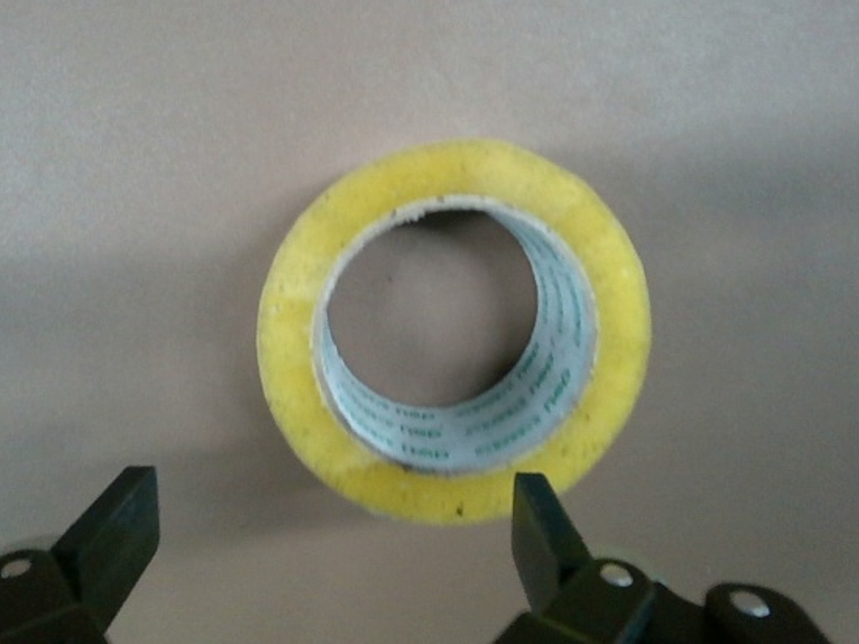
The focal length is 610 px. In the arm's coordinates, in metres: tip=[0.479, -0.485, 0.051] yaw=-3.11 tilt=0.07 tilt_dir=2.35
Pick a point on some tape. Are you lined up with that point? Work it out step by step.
Tape: at (437, 465)
Going straight down, the gripper lands at: (337, 486)
Offset right in the image ≈ 0.030 m
Offset up in the image ≈ 0.003 m
Image right, in the arm's axes = (cos(yaw), sin(yaw)) = (cos(-3.11), sin(-3.11)) = (-1.000, -0.032)
Image up, in the arm's axes = (-sin(yaw), cos(yaw)) = (0.032, -1.000)
Move = offset right × image right + offset up × image up = 0.030 × (-1.000, -0.032) + 0.003 × (0.032, -1.000) = (-0.030, -0.004) m
Goal = tip + move = (0.479, -0.485) + (-0.030, -0.004) = (0.449, -0.489) m
Length of the move = √((-0.030)² + (-0.004)²) = 0.030 m
Lined up (within 0.02 m)? 0.030 ≥ 0.02, so no
